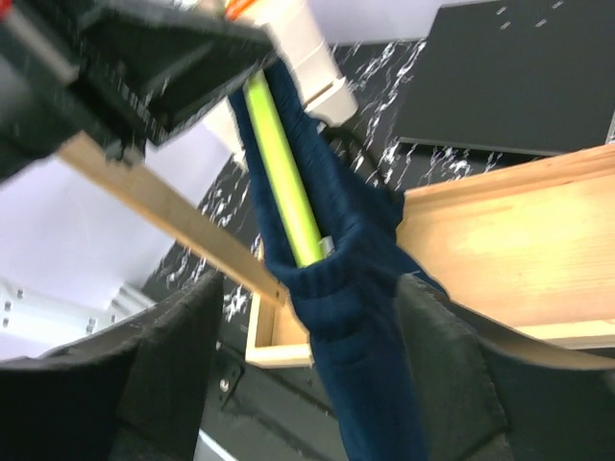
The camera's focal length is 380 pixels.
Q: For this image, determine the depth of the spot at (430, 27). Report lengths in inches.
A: ~30.6 in
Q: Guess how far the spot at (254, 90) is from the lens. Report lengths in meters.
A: ~0.212 m
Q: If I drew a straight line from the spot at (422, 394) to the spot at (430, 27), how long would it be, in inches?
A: ~33.3 in
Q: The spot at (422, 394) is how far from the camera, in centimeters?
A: ~11.6 cm
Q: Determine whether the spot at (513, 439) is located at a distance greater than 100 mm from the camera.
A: no
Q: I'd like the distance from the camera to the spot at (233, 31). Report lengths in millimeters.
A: ~192 mm
